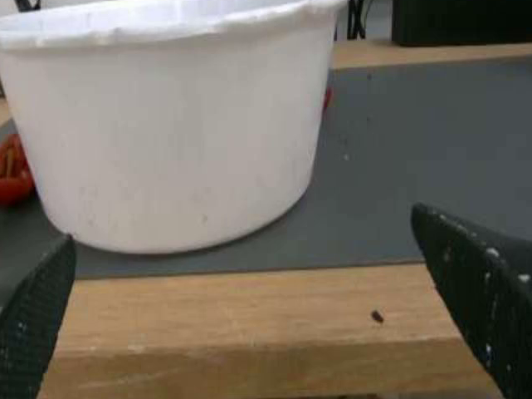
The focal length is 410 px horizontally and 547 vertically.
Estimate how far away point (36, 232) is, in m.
0.25
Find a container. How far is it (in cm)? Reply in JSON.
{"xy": [167, 111], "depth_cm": 17.4}
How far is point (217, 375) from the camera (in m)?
0.16
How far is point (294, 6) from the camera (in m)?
0.17
